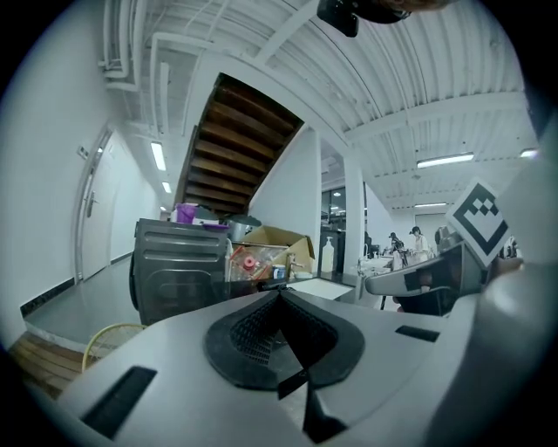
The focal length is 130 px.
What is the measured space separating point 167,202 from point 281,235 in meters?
4.544

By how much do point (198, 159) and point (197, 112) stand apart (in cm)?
68.2

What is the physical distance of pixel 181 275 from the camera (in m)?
0.600

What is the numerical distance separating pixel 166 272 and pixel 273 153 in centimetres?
208.3

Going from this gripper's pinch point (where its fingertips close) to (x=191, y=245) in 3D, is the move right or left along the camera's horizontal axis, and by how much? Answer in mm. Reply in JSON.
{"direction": "left", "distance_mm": 483}

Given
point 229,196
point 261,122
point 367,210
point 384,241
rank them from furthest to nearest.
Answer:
1. point 367,210
2. point 384,241
3. point 229,196
4. point 261,122

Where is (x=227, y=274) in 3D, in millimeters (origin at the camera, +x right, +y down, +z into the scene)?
(-315, 317, 765)

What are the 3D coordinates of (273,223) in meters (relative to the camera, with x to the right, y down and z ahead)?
(-0.068, 0.001, 2.068)

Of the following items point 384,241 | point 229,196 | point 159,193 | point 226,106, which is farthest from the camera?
point 384,241

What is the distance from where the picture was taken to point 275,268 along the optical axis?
74.2cm

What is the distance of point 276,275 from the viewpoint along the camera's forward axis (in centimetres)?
70.6

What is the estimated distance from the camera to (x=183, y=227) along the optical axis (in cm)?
62.6

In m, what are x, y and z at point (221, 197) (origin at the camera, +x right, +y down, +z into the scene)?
(-1.062, -0.499, 2.378)

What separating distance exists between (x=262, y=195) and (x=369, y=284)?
240.7 cm

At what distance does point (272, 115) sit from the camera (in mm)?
1454

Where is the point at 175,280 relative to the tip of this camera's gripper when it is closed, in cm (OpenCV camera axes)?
(-55.9, 25.4, 46.6)

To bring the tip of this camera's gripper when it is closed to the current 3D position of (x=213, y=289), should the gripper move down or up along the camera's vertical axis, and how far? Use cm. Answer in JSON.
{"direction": "down", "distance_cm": 23.9}

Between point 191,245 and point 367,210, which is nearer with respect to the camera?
point 191,245

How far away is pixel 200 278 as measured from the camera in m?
0.660

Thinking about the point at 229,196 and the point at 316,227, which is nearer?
the point at 316,227

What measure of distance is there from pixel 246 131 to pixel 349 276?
209.9 cm

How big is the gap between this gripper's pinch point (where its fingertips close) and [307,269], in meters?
0.954

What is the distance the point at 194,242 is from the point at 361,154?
3030 mm

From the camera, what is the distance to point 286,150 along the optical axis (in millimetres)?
1942

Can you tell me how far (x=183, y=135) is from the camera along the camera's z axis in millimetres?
1713

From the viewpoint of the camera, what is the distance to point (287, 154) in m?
2.015

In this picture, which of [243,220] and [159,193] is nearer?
[243,220]
